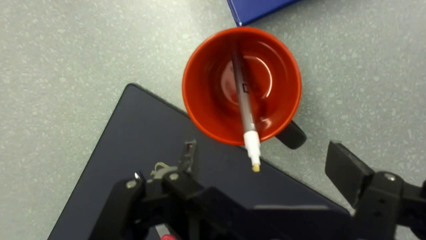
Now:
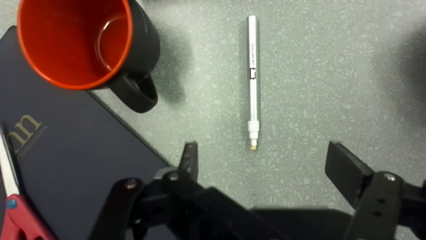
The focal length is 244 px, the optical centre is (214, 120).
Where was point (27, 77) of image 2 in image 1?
[152, 128]
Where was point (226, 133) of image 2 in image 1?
[358, 145]
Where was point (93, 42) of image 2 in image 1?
[213, 85]
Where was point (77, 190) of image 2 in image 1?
hidden
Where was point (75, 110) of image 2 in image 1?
[204, 149]
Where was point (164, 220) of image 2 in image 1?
on the gripper
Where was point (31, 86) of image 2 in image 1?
[158, 136]
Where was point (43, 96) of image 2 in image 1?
[170, 143]
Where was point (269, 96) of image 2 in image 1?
[400, 101]
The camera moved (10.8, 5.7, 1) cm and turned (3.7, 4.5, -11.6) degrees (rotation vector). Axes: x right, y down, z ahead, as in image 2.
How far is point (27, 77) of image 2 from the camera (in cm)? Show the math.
Same point in image 1: (152, 128)
Lens distortion: small
Corrected for the turn = (152, 128) rotated by (-3.7, -4.5, 11.6) degrees = (129, 129)
Parallax in x = 129 - 27 = 102 px
Pixels from centre = 129 - 214 = -85 px
Depth = (focal length * move right - pixels from centre * move ahead) / parallax = (244 * 10.8 - (-85) * 1) / 102 = (2635.2 - (-85)) / 102 = 2720.2 / 102 = 26.7 cm
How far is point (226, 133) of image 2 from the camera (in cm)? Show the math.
Same point in image 1: (358, 145)
Lens distortion: small
Corrected for the turn = (358, 145) rotated by (-3.7, -4.5, 11.6) degrees = (326, 185)
Parallax in x = 326 - 226 = 100 px
Pixels from centre = 326 - 214 = 112 px
Depth = (focal length * move right - pixels from centre * move ahead) / parallax = (244 * 10.8 - 112 * 1) / 100 = (2635.2 - 112) / 100 = 2523.2 / 100 = 25.2 cm
